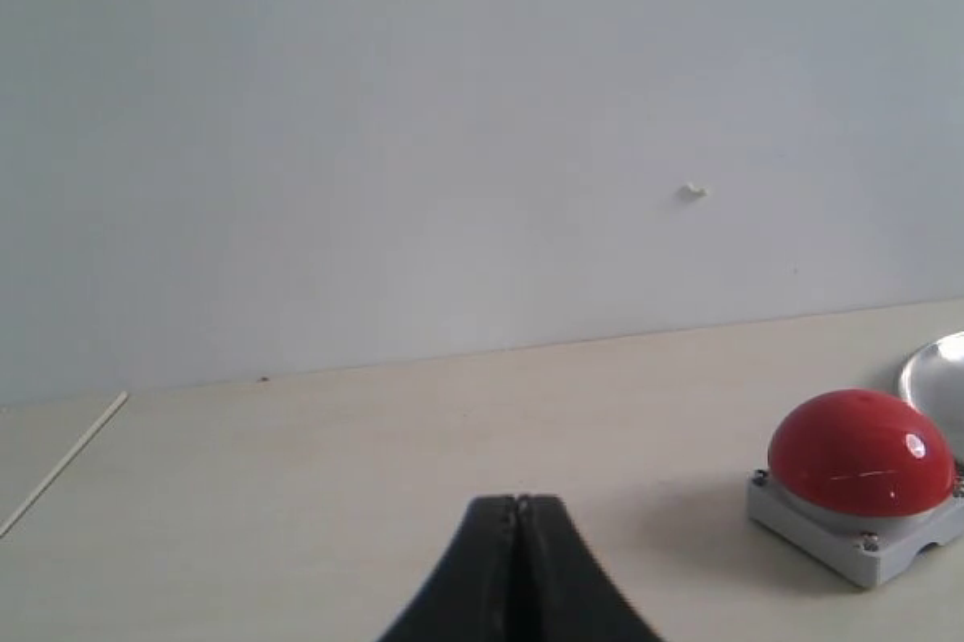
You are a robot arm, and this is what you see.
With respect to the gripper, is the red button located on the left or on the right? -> Right.
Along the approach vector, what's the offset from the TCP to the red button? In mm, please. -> 256 millimetres.
